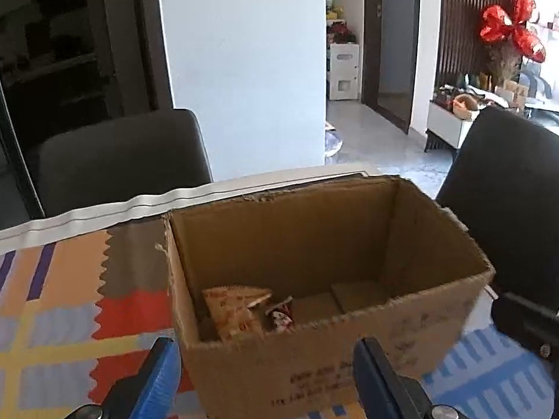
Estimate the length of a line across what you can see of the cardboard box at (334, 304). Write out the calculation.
Actual span: about 20.0 cm
Edges: (308, 186), (356, 398)
Span in the image = sqrt((356 - 308)^2 + (398 - 186)^2) = 217 px
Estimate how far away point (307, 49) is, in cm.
122.6
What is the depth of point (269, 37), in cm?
116.8
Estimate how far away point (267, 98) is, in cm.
132.4
